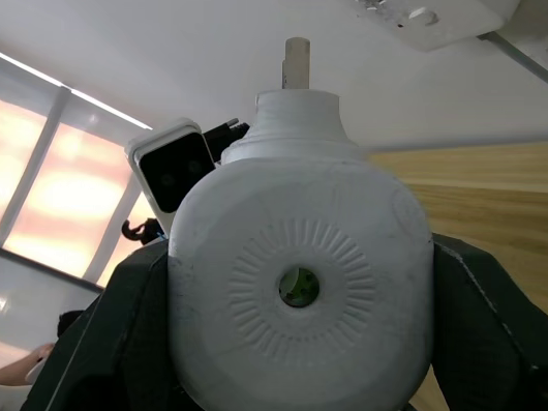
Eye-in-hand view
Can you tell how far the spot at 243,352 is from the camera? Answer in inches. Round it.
Its depth is about 3 inches.
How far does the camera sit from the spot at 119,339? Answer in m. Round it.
About 0.06 meters from the camera.
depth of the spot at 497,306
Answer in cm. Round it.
I'd estimate 7 centimeters.
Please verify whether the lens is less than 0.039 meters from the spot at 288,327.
No.
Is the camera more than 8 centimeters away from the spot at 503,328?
No.
